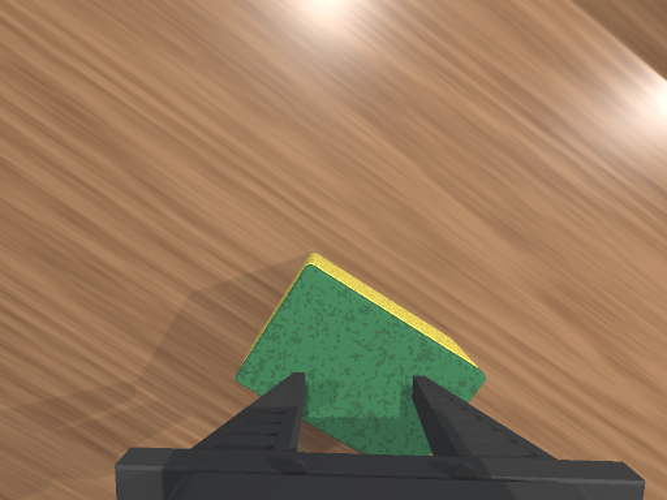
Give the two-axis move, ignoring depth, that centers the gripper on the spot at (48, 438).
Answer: 0.170 meters to the left, 0.063 meters down
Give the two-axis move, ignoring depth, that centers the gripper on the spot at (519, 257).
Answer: 0.089 meters to the right, 0.040 meters up
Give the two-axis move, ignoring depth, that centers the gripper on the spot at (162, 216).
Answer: 0.098 meters to the left, 0.061 meters up
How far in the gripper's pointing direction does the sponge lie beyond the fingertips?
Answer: around 0.018 meters
